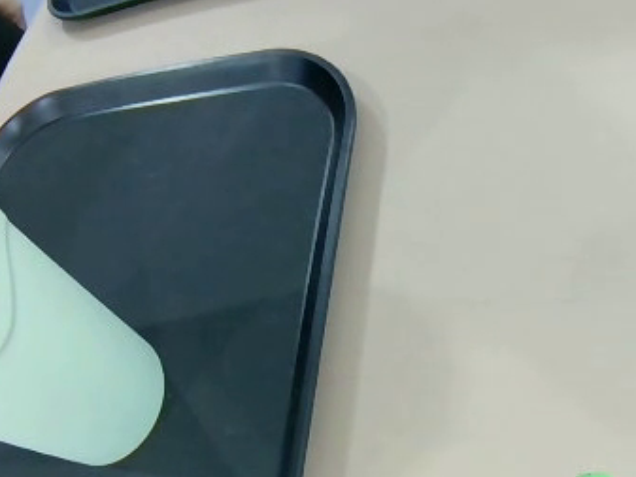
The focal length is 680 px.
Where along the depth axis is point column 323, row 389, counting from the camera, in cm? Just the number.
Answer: 27.7
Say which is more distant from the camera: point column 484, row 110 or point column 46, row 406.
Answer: point column 484, row 110
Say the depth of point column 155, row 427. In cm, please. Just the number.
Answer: 29.1
